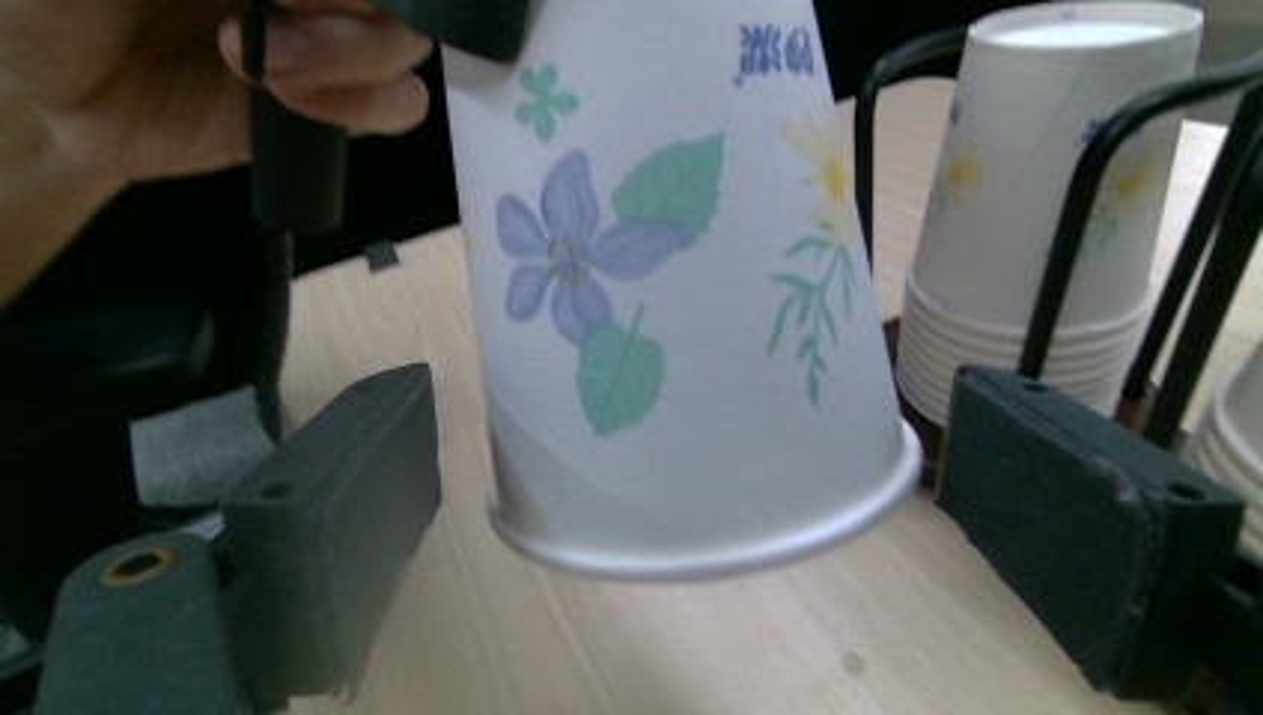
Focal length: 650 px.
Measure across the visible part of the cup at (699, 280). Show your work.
Actual span ≈ 5.5 cm
Edges: (474, 303), (865, 264)
Apparent span = √((865 - 474)² + (303 - 264)²) = 393 px
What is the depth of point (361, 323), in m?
0.390
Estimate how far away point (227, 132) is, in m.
0.186
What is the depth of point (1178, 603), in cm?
6.4
